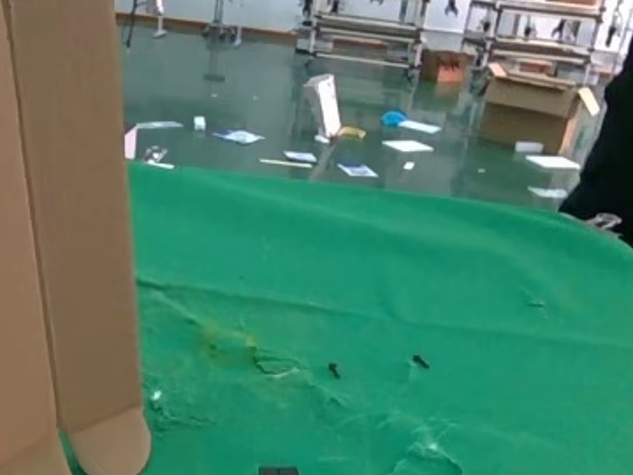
the point at (95, 289) vs the point at (329, 419) farther = The point at (329, 419)
viewer distance to the point at (229, 314) = 53.0cm
the point at (482, 182) to the point at (273, 169) dist = 116.8cm
